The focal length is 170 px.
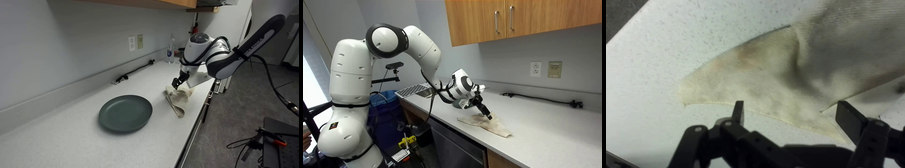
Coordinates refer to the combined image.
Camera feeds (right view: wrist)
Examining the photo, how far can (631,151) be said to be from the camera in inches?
21.22

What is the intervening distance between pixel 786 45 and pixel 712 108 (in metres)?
0.174

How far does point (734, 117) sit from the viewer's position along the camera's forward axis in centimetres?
12.6

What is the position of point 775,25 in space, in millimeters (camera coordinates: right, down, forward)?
(18, -57, 166)

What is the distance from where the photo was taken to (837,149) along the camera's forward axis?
9.3 cm

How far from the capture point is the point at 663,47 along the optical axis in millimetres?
215

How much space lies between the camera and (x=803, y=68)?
19.2 centimetres

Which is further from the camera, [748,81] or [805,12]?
[748,81]

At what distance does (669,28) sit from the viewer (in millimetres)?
195

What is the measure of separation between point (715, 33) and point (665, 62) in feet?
0.315

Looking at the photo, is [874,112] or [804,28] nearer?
[804,28]

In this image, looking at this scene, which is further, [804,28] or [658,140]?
[658,140]

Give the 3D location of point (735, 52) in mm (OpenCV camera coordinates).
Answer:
(-24, -36, 198)

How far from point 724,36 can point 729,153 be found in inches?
4.84

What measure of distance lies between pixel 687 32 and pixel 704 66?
4.7 centimetres

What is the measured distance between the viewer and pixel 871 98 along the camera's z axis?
18.9 centimetres

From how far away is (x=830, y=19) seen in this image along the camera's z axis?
149 millimetres

